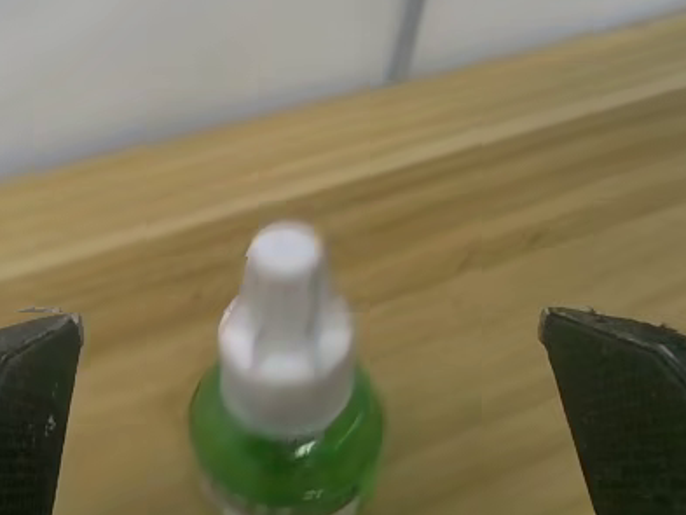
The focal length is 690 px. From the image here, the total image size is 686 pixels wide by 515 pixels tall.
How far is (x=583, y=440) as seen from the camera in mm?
96

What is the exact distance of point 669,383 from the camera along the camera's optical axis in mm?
78

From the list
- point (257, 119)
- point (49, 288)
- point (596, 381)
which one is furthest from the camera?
point (257, 119)

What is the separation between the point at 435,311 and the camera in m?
0.231

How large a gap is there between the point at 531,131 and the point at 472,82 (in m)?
0.043

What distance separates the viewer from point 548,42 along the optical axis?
35.4 cm

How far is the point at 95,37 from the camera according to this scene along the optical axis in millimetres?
243

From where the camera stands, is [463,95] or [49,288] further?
[463,95]

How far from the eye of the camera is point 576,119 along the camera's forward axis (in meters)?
0.310

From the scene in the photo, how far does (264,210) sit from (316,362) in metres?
0.149

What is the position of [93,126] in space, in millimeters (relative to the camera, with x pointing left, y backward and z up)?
(98, -263, 52)

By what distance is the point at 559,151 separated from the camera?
295 mm

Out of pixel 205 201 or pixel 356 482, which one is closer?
pixel 356 482

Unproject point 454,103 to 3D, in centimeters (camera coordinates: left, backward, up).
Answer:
(-4.9, -31.9, 6.9)

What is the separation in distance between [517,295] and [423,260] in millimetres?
34

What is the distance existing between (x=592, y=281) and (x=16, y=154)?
216 millimetres

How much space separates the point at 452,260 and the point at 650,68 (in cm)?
16.3

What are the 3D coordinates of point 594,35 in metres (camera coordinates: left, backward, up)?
(-0.124, -0.361, 0.110)

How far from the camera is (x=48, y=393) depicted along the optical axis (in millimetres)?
81

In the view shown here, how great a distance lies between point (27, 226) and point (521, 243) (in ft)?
0.606

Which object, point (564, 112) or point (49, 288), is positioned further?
point (564, 112)

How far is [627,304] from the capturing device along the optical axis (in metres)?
0.238

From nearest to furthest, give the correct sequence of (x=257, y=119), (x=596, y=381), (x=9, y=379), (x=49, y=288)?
(x=9, y=379), (x=596, y=381), (x=49, y=288), (x=257, y=119)
